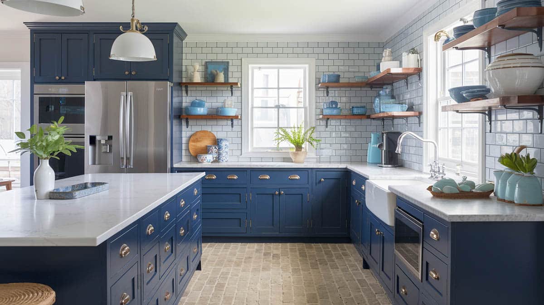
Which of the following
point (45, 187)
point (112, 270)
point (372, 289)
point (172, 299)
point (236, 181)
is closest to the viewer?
point (112, 270)

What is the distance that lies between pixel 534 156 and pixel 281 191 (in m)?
2.99

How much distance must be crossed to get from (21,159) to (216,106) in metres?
2.83

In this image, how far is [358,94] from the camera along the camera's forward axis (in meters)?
5.57

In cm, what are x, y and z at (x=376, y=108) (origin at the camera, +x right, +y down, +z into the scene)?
(128, -53, 495)

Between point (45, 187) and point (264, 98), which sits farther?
point (264, 98)

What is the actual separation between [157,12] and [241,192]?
2.28 meters

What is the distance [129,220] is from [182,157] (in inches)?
148

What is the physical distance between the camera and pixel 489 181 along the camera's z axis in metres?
2.76

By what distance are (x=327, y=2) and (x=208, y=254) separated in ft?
9.85

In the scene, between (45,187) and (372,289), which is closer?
(45,187)

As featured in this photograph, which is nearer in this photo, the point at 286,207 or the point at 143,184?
the point at 143,184

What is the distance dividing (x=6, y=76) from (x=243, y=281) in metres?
4.71

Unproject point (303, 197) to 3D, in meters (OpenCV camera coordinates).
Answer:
(0.38, 0.55, 4.99)

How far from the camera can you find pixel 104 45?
16.4 feet

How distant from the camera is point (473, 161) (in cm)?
331

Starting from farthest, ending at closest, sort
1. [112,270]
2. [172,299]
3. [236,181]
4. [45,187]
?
[236,181]
[172,299]
[45,187]
[112,270]

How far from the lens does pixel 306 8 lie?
4.34 meters

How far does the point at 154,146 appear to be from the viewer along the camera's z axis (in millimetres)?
4898

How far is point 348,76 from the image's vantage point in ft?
18.3

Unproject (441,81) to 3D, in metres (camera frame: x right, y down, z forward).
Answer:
(1.63, -0.68, 3.89)

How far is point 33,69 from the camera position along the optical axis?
16.5ft

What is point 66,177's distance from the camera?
5004 mm
